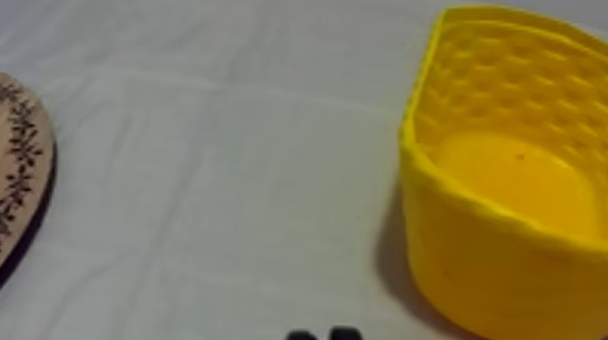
Q1. Which of point <211, 264> or point <307, 49> is the shorter distance from the camera? Format: JSON
A1. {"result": "point <211, 264>"}

Q2. In this picture, how far from the camera is point <581, 70> in cm? No need to be exact. Format: JSON
A2. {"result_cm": 39}

Q3. Point <204, 264> — depth in cm? No need to be exact. Format: JSON
A3. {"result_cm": 33}

Q4. Compare the depth of point <433, 229> and point <395, 84>. Which is farther? Format: JSON
A4. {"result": "point <395, 84>"}

Q5. Could you estimate how far point <441, 148> is from the camera in cm? No need to be exact. Format: JSON
A5. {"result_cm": 41}

